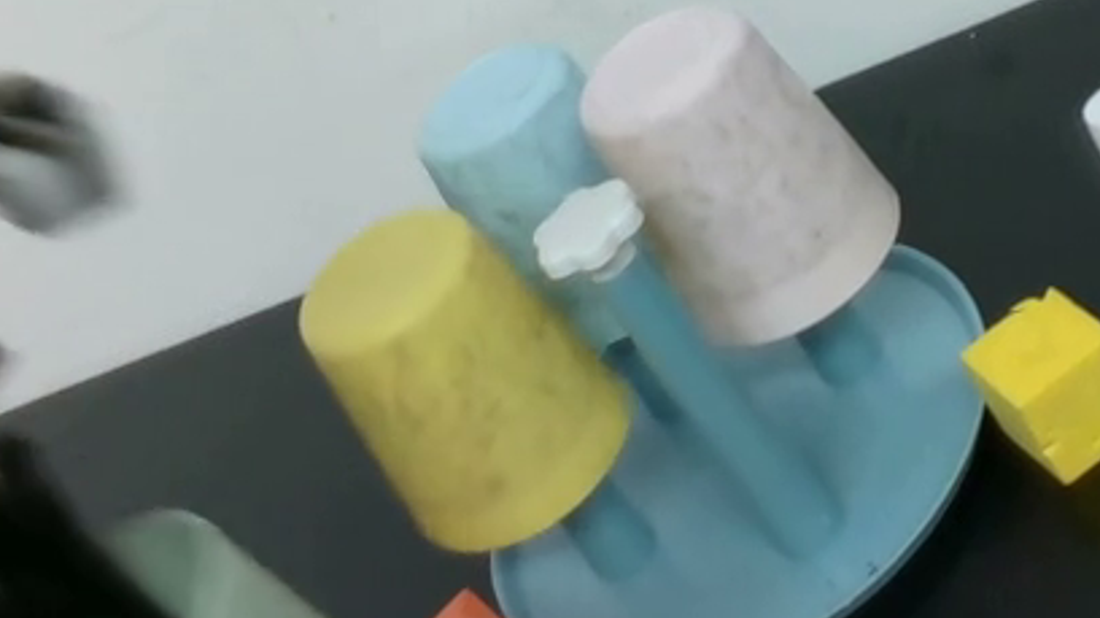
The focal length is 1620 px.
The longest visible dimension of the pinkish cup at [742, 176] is 0.09 meters.
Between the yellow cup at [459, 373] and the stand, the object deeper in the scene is the stand.
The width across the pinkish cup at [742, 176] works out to 0.06 meters.
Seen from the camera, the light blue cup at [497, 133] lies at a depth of 0.42 meters.
